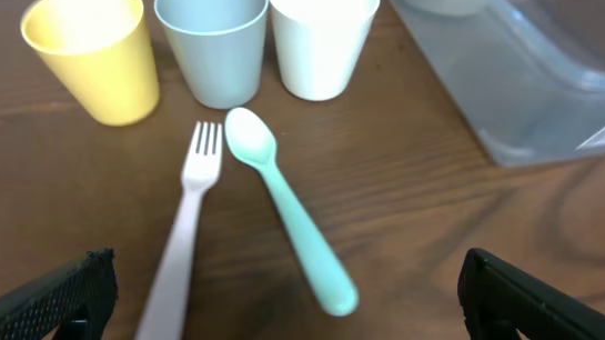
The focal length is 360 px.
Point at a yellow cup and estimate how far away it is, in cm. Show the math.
Location: (83, 27)
Edge pixels: (62, 83), (142, 12)
Apparent size = sqrt((142 - 62)^2 + (83 - 12)^2) = 107 px
True size ≈ 7.2 cm
Depth = focal length * true size / apparent size = 360 * 7.2 / 107 = 24.2 cm
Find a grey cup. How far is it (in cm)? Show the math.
Location: (211, 2)
Edge pixels: (175, 56), (265, 17)
Apparent size = sqrt((265 - 175)^2 + (56 - 17)^2) = 98 px
True size ≈ 6.9 cm
Depth = focal length * true size / apparent size = 360 * 6.9 / 98 = 25.3 cm
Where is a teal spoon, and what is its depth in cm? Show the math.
Location: (249, 135)
Edge pixels: (233, 110), (350, 312)
Apparent size = sqrt((350 - 233)^2 + (312 - 110)^2) = 233 px
True size ≈ 16.3 cm
Depth = focal length * true size / apparent size = 360 * 16.3 / 233 = 25.2 cm
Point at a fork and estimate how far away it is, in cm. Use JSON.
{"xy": [164, 311], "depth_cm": 19.9}
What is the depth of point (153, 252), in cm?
22.3
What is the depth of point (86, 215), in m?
0.238
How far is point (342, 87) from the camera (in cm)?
29.7
